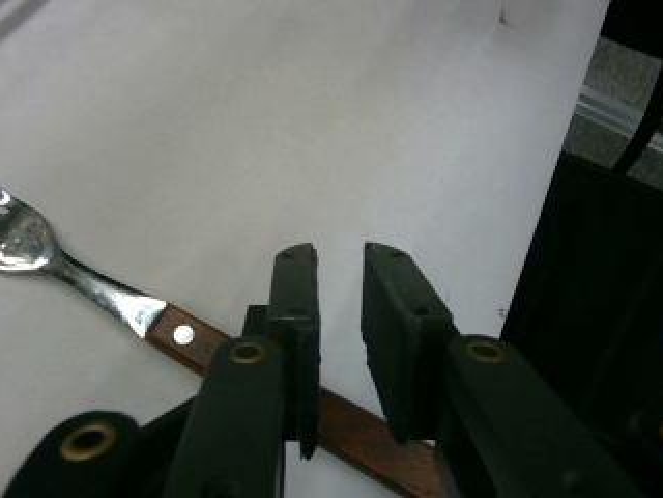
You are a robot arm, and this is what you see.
Report the depth value at the fork at (19, 243). Answer in cm. Reply in plain English.
The fork at (19, 243) sits 13.8 centimetres from the camera.
Report the depth value at the surface at (251, 432). Answer in cm. Reply in plain English.
The surface at (251, 432) sits 5.0 centimetres from the camera.
Report the depth value at the surface at (32, 81). Answer in cm. Reply in plain English.
The surface at (32, 81) sits 16.5 centimetres from the camera.
Report the depth value at the surface at (425, 123). Answer in cm. Reply in plain English.
The surface at (425, 123) sits 18.8 centimetres from the camera.
Report the depth value at the surface at (251, 449). Answer in cm. Reply in plain English.
The surface at (251, 449) sits 4.8 centimetres from the camera.
Report the depth value at the surface at (458, 92). Answer in cm. Reply in plain English.
The surface at (458, 92) sits 19.8 centimetres from the camera.
